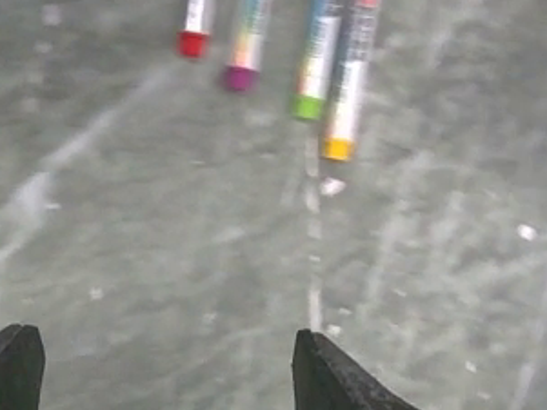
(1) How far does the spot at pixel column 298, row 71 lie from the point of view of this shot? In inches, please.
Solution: around 12.2 inches
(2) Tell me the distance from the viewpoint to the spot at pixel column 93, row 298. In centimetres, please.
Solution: around 27.9 centimetres
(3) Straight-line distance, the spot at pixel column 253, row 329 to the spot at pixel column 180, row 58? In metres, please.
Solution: around 0.109 metres
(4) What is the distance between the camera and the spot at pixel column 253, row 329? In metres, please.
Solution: around 0.313 metres
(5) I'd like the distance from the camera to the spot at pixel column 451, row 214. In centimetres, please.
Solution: around 35.7 centimetres
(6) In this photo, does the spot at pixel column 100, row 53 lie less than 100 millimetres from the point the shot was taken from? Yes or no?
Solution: no
